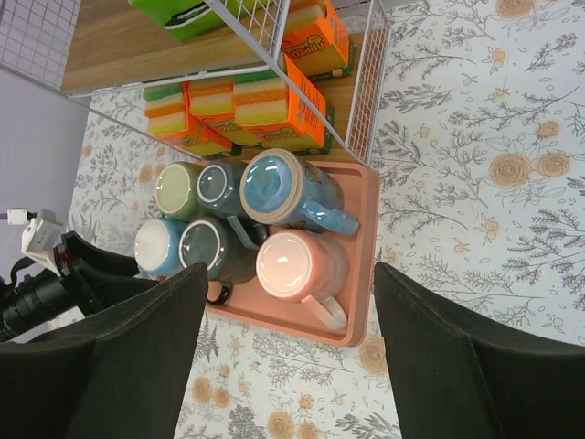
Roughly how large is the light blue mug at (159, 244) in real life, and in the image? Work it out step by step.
Real span: about 8.1 cm
Opposite edges: (156, 275), (162, 218)
Apparent span = sqrt((162 - 156)^2 + (275 - 218)^2) = 57 px
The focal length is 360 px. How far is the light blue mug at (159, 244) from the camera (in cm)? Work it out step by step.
Distance = focal length * real span / apparent span = 360 * 8.1 / 57 = 51.2 cm
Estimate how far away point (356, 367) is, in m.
0.448
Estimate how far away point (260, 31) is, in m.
0.264
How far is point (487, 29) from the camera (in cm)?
42.9
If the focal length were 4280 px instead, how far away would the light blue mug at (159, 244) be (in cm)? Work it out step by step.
Distance = focal length * real span / apparent span = 4280 * 8.1 / 57 = 608.2 cm
